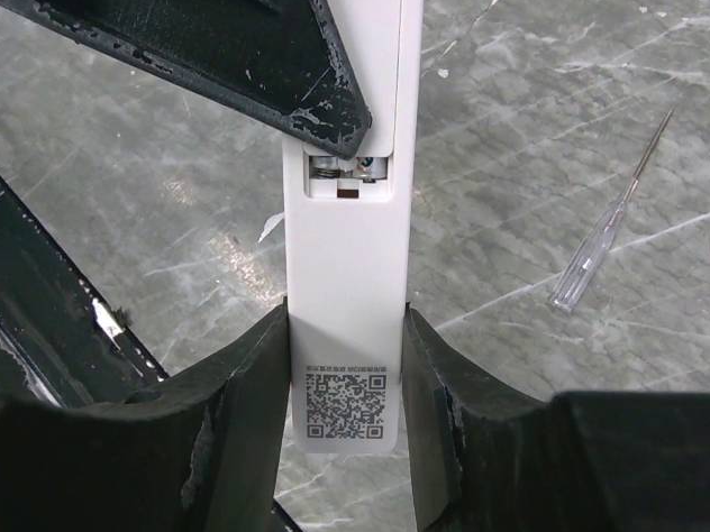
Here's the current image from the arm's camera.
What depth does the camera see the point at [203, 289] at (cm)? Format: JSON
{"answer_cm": 28.0}

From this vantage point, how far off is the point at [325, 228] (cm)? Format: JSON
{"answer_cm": 12.7}

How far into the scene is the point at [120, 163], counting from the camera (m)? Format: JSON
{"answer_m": 0.296}

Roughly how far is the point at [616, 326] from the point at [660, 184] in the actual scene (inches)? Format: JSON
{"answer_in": 3.3}

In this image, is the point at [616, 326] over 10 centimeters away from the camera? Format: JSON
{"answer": true}

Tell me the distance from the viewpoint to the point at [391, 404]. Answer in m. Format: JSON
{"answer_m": 0.143}

